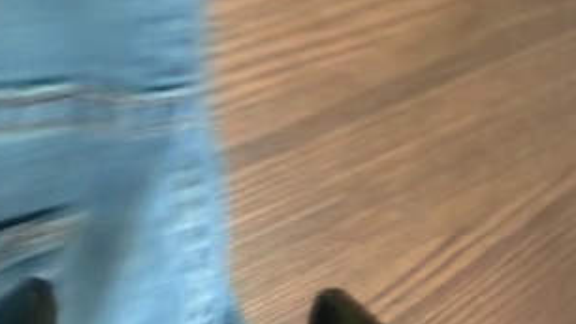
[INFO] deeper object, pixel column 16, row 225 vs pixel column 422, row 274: pixel column 422, row 274
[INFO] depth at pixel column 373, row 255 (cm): 29.1
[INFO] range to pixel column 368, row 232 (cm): 28.4
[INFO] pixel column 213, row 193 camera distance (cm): 23.1
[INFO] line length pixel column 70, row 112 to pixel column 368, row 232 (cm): 14.8
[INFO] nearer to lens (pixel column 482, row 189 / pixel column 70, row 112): pixel column 70, row 112
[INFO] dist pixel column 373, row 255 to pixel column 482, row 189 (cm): 6.6
